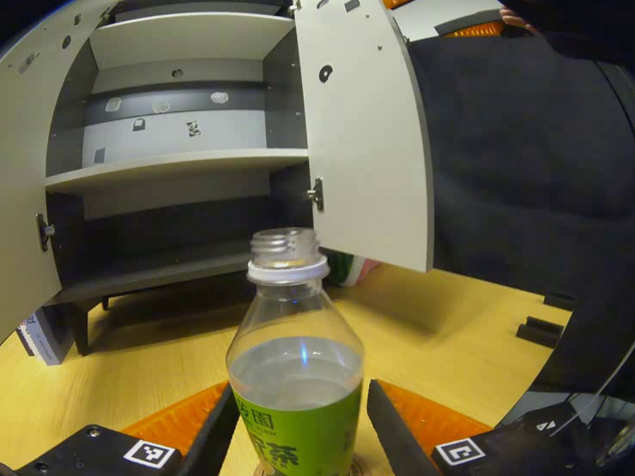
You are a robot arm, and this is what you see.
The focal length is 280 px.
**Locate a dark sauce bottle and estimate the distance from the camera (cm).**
Dark sauce bottle not visible

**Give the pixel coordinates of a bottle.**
(297,367)

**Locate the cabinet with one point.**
(183,160)

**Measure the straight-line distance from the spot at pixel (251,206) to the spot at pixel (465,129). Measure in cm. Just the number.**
83.8

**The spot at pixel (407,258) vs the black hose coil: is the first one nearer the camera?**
Not visible

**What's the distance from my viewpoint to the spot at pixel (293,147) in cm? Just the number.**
55.4

